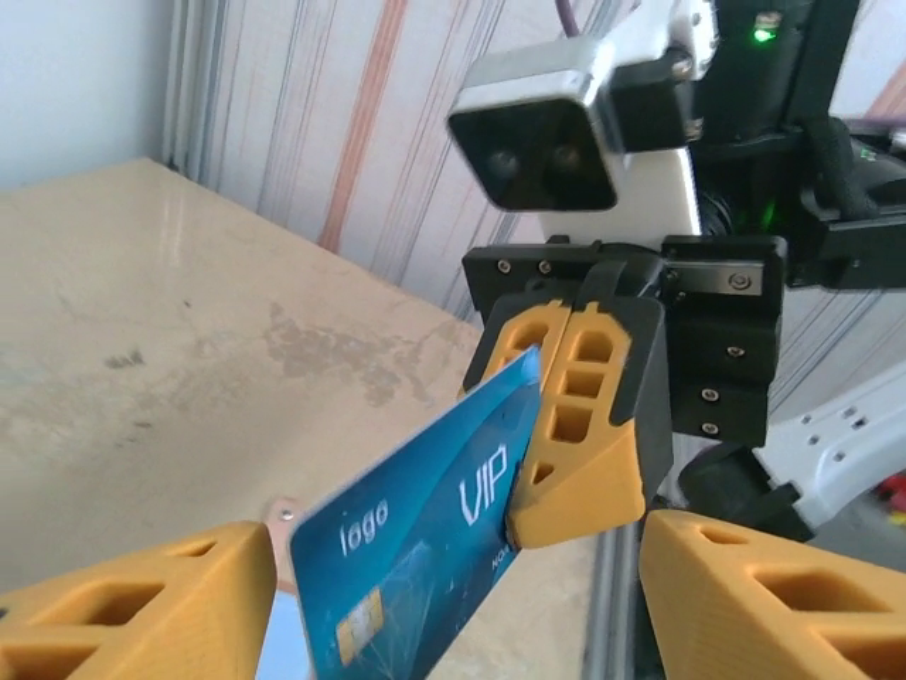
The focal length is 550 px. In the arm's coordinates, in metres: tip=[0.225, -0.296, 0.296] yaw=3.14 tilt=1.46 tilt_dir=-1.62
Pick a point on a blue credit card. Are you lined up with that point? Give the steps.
Blue credit card: at (401, 556)
Spot straight below the gripper: (420, 591)
Offset right in the picture: about -0.006 m
Offset up in the picture: about 0.002 m
Picture right, in the arm's axes = (cos(yaw), sin(yaw)) = (cos(3.14), sin(3.14)) = (-1.000, 0.002)
Picture up, in the arm's axes = (-sin(yaw), cos(yaw)) = (-0.002, -1.000)
Move = offset right * picture right + offset up * picture up = -0.006 * (-1.000, 0.002) + 0.002 * (-0.002, -1.000) = (0.006, -0.002) m
Goal = tip + move = (0.225, -0.296) + (0.006, -0.002) = (0.231, -0.298) m
Length of the move = sqrt(0.006^2 + (-0.002)^2) = 0.006 m
Lined up (within 0.02 m)? 0.006 < 0.02, so yes
